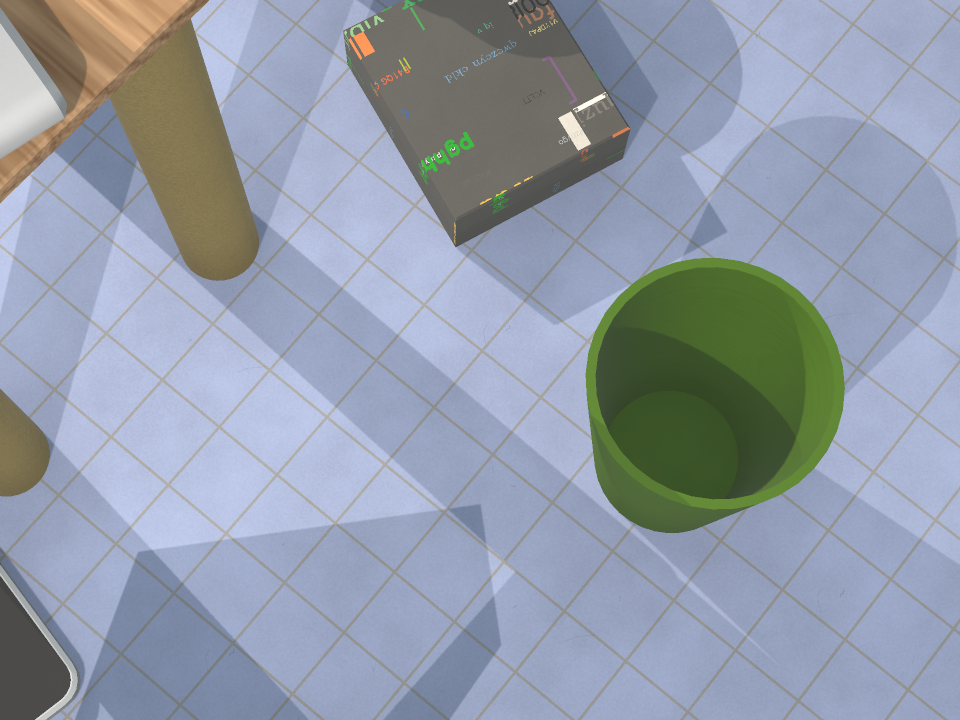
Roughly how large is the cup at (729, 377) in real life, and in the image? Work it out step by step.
True size ≈ 7.8 cm
Edges: (591, 433), (832, 336)
Size in the image = √((832 − 591)² + (433 − 336)²) = 260 px
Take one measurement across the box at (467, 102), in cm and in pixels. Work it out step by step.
True size ≈ 7.5 cm
Edges: (396, 145), (574, 40)
Size in the image = √((574 − 396)² + (145 − 40)²) = 207 px
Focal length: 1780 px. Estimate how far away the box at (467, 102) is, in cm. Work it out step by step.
Distance = focal length × true size / size in the image = 1780 × 7.5 / 207 = 64.5 cm
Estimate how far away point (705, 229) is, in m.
0.662
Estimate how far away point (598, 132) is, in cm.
63.8
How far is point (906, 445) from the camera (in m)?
0.642
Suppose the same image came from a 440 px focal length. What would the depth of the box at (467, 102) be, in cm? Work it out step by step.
Distance = focal length × true size / size in the image = 440 × 7.5 / 207 = 15.9 cm
